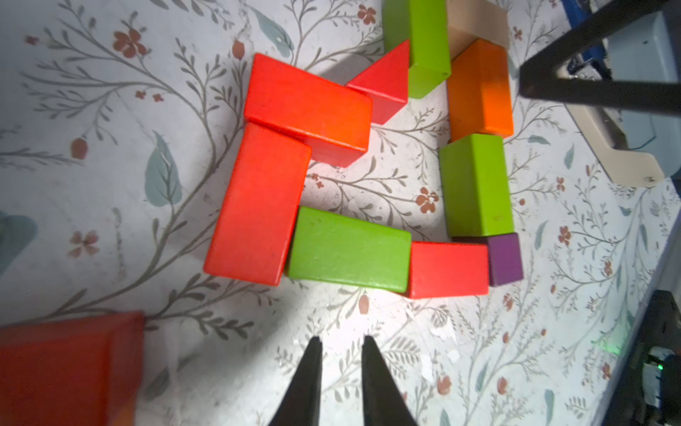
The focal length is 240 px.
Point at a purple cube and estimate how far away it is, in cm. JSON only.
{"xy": [504, 258], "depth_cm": 15.1}
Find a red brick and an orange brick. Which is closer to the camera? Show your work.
Red brick: pixel (448, 269), depth ≈ 13.4 cm
Orange brick: pixel (479, 86), depth ≈ 16.2 cm
Compare the depths: 13.4 < 16.2
Closer to the camera: red brick
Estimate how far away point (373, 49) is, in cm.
16.3
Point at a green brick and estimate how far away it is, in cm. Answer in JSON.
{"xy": [350, 250], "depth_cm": 11.1}
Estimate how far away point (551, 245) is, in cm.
21.7
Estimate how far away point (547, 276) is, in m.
0.210
